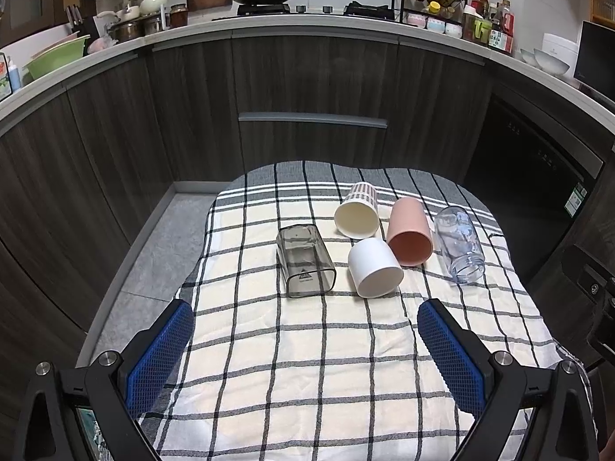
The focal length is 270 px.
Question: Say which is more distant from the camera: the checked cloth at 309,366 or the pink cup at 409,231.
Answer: pink cup

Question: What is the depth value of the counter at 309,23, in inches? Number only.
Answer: 28.4

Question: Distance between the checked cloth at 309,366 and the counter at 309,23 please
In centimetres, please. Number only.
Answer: 94.3

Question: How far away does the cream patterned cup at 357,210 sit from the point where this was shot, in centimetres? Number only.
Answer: 42.5

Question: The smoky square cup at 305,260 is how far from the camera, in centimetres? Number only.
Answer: 35.0

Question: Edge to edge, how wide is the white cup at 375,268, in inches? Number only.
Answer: 2.5

